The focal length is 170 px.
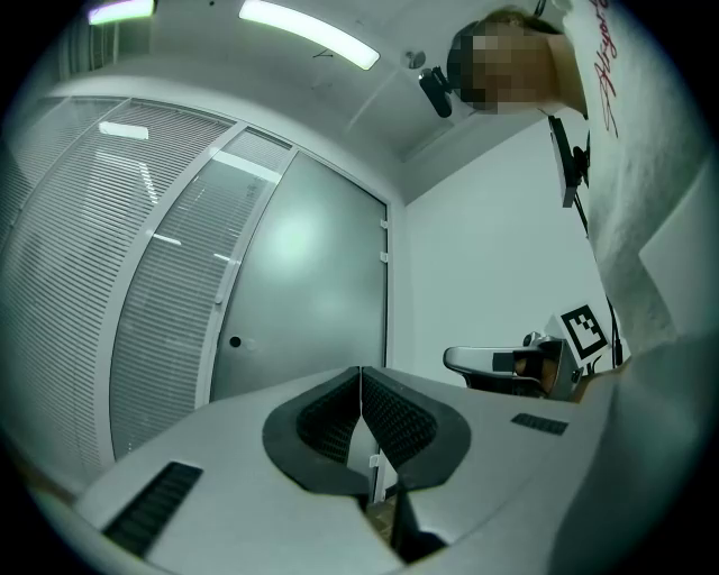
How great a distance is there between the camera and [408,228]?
1.480 meters

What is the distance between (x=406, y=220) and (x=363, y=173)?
1.912 ft

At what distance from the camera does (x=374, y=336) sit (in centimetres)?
96.8

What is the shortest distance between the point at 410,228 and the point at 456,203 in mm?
452

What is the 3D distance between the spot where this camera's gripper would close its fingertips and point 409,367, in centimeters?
108.9

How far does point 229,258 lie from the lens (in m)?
0.619

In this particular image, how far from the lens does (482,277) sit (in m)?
0.848

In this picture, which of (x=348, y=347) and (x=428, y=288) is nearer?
(x=348, y=347)

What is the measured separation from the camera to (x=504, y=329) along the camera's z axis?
0.679 metres

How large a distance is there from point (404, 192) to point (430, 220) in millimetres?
669

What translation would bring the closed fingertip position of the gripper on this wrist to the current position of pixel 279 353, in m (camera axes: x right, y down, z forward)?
(-0.347, 0.240, 0.542)

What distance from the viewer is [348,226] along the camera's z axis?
1.090m

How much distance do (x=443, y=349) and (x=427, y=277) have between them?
510 mm

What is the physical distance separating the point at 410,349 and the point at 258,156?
158.8 centimetres

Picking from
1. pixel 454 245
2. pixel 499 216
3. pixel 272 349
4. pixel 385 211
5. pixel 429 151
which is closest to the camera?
pixel 272 349

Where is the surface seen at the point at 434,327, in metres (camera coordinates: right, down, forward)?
(0.484, 0.277, 1.021)

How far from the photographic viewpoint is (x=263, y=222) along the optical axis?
29.69 inches

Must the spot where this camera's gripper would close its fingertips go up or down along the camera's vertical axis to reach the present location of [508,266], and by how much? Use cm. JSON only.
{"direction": "up", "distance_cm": 14.8}

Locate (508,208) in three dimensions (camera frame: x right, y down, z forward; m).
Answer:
(0.891, -0.455, 0.767)

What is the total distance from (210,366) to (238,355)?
0.384 feet

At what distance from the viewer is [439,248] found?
1152 mm

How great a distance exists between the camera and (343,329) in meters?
0.861

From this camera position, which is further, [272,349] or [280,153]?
[280,153]

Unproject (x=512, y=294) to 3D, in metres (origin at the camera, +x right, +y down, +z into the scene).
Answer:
(0.779, 0.053, 0.686)

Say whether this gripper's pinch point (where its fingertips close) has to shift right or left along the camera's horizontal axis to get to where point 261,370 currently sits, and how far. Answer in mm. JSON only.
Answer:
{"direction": "left", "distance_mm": 404}

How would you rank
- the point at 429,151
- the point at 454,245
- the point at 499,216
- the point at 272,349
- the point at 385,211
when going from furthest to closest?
1. the point at 429,151
2. the point at 385,211
3. the point at 454,245
4. the point at 499,216
5. the point at 272,349
